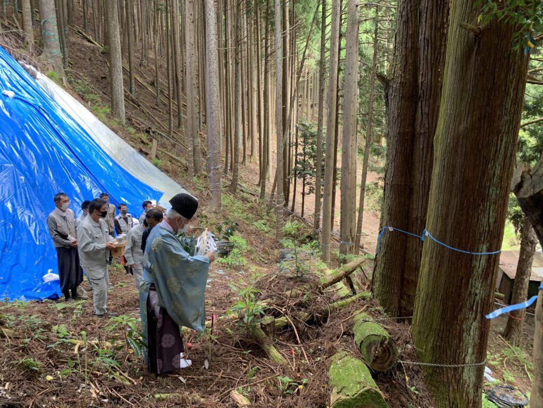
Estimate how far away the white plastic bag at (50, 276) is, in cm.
631.6
